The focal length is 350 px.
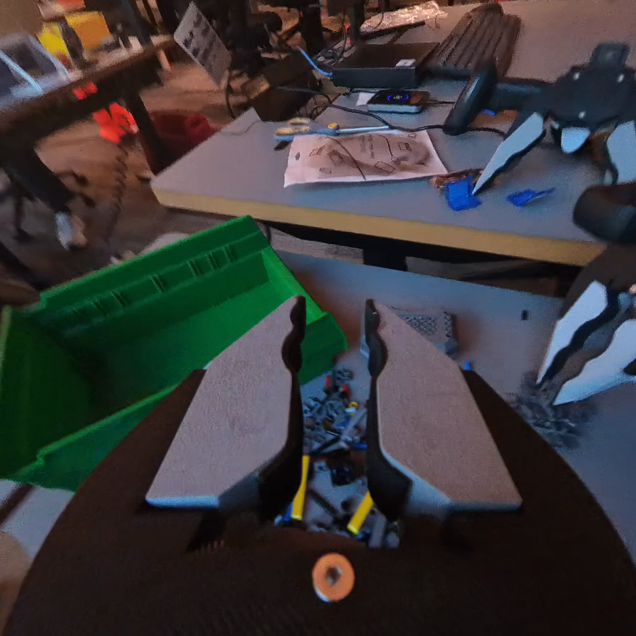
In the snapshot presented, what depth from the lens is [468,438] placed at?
72mm

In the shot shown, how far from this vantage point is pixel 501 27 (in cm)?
84.3

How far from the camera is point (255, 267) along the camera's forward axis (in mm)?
490

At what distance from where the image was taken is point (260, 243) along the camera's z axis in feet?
1.558

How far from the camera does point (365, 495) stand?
0.957 feet

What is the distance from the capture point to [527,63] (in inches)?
28.98

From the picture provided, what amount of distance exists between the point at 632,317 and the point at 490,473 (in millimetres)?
352

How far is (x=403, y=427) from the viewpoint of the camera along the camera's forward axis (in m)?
0.076

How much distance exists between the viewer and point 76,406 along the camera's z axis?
0.394 m

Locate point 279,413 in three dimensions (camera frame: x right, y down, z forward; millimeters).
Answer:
(-9, 22, 81)

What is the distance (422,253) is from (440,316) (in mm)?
146

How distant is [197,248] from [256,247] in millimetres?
75

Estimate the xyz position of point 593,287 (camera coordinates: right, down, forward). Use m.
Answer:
(0.228, -0.024, 0.278)

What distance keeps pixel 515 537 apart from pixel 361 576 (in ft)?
0.091

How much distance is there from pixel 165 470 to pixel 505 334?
40.4 cm

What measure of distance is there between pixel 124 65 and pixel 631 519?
210.8cm

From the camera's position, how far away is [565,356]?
11.73 inches

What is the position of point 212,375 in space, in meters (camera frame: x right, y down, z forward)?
(-0.028, 0.015, 0.093)
